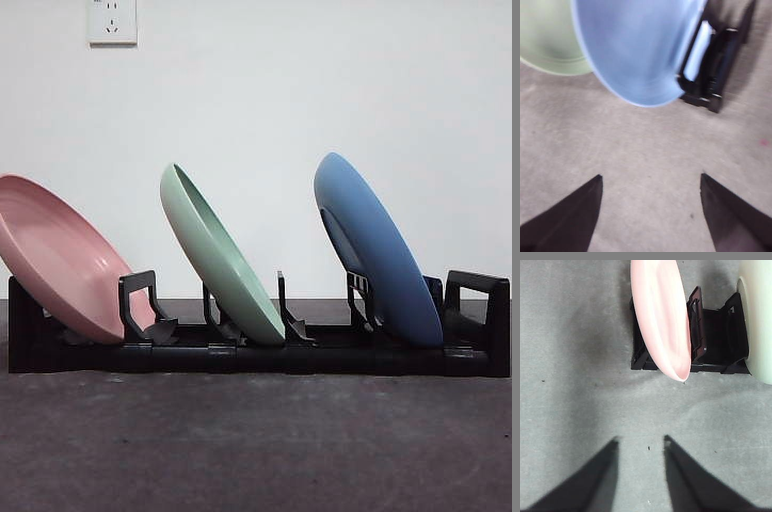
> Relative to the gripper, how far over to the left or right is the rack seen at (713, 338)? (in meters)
I'd say 0.13 metres right.
